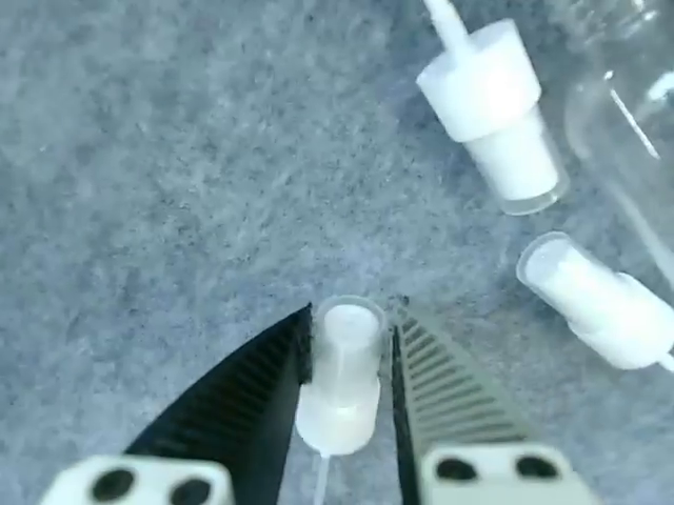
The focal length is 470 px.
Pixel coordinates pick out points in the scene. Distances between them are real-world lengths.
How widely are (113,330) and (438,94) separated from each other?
0.381ft

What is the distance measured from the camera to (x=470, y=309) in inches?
5.60

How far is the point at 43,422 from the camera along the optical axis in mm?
163

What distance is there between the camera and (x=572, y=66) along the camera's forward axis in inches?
4.43

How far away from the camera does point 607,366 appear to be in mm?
152

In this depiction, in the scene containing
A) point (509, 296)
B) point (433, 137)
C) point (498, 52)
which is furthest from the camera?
point (509, 296)

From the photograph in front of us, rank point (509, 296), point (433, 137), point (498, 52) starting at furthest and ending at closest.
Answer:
point (509, 296)
point (433, 137)
point (498, 52)

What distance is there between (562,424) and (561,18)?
0.127 metres

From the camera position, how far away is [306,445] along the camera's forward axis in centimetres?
16.7

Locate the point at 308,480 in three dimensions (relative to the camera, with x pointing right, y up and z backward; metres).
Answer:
(-0.010, -0.084, -0.175)

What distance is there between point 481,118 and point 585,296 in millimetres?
56

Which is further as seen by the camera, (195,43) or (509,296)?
(509,296)

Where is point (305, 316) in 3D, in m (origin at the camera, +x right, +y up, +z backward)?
(-0.008, -0.017, -0.126)

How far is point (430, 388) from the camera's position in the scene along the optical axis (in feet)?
0.320

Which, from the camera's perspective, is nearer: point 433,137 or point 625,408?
point 433,137

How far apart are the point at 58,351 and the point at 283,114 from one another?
10.4 cm

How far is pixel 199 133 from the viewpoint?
120 millimetres

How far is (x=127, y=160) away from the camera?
123 millimetres

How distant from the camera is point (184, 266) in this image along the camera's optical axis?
136mm

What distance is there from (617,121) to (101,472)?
132mm

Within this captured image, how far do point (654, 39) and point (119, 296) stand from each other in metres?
0.154

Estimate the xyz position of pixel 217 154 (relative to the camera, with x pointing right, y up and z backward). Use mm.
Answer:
(-30, 25, -122)
